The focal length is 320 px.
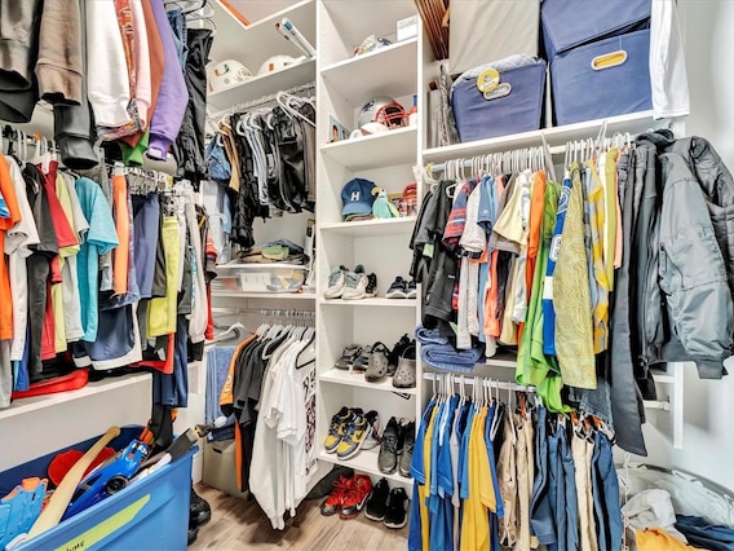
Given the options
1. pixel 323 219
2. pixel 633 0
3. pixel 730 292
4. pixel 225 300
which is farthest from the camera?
pixel 225 300

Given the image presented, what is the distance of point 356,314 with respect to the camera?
1892mm

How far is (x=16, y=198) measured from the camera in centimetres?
73

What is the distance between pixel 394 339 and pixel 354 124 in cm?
130

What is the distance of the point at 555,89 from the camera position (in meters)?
1.21

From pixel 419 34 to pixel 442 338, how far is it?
4.27ft

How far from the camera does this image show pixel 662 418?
136 cm

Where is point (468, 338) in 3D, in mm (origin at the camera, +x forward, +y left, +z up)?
(1186, -372, -232)

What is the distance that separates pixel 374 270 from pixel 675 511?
1.60 m

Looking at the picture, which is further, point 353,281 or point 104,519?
point 353,281

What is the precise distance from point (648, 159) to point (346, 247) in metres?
1.29

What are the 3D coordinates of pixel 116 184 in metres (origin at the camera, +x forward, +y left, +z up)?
(1.00, 0.81, 0.29)

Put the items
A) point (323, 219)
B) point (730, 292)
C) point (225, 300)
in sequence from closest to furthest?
point (730, 292) < point (323, 219) < point (225, 300)

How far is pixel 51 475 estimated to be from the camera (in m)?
1.07

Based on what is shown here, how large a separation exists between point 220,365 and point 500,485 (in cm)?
150

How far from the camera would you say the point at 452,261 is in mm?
1260

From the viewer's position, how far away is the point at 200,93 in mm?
1146

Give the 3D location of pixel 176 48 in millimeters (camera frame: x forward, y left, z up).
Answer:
(1010, 621, 736)

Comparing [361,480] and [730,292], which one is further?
[361,480]

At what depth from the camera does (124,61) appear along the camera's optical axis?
77 cm

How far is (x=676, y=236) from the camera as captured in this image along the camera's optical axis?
866mm

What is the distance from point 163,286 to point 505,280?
1189 mm

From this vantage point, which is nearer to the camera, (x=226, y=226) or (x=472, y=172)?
(x=472, y=172)
